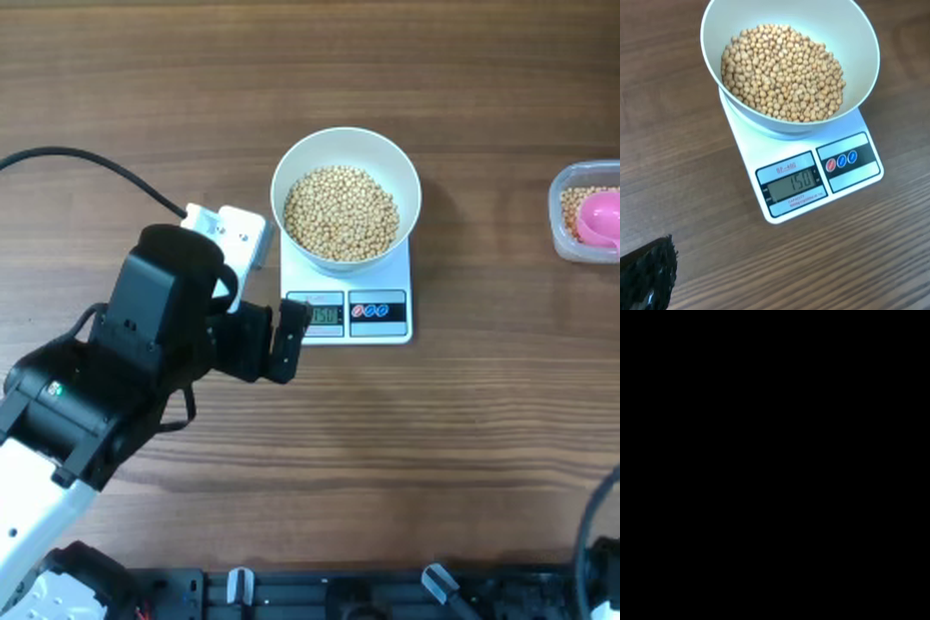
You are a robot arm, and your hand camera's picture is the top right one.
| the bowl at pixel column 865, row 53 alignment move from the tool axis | right 2 in / up 2 in |
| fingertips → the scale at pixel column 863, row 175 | 10 in |
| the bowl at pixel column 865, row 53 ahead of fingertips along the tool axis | 10 in |
